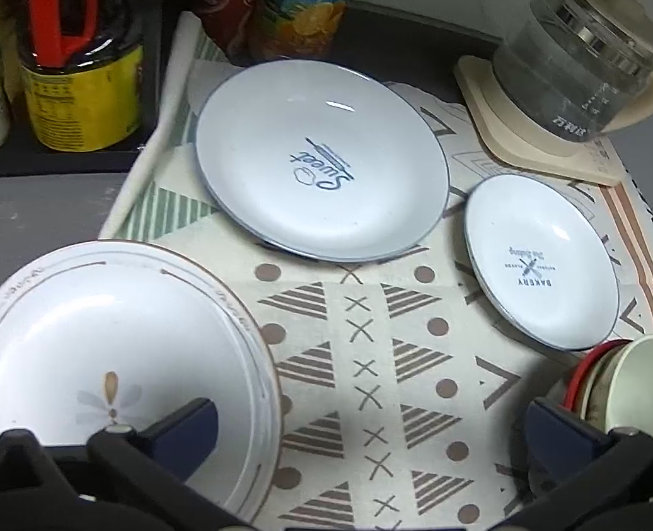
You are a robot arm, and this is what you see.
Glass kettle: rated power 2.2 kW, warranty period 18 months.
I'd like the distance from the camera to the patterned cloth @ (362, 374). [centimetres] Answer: About 30.2 cm.
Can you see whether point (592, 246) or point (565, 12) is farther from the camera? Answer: Point (592, 246), it's more distant.
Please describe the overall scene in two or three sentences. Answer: A cloth printed with triangles, dots and crosses is spread over a grey surface, and three separate groups of white dishware rest on it. A glass kettle on a pale base stands at the upper right, and a stack of bowls is at the right edge. Dark gripper parts extend into the view from the bottom.
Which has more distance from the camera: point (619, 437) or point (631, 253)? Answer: Looks like point (631, 253).
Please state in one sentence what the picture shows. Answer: The picture shows several white plates on a patterned cloth, with a glass kettle, stacked bowls and some containers around them, viewed from above a gripper.
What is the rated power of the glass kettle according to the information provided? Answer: 2.2 kW
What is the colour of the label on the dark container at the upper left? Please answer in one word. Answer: Yellow
